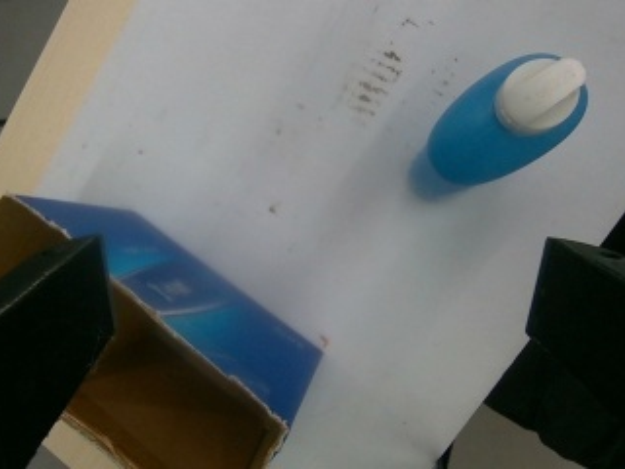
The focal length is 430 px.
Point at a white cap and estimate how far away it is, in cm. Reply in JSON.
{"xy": [538, 98], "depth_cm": 19.2}
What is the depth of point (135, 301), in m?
0.27
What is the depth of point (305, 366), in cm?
34.7
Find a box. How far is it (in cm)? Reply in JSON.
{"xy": [190, 395], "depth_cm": 40.7}
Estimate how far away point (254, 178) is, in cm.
42.2
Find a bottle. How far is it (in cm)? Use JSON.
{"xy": [516, 112], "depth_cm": 20.0}
